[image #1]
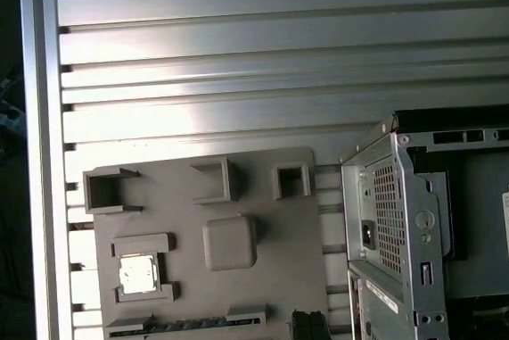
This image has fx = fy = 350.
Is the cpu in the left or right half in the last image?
Left.
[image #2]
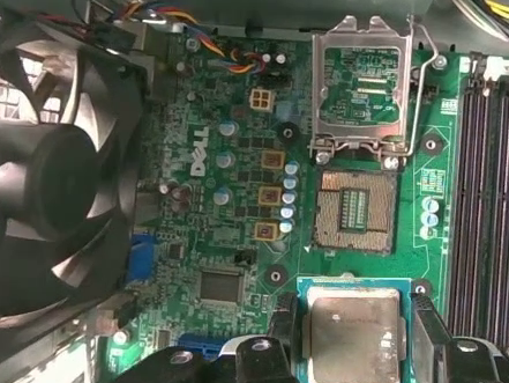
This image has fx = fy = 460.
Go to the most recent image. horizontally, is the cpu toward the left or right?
Right.
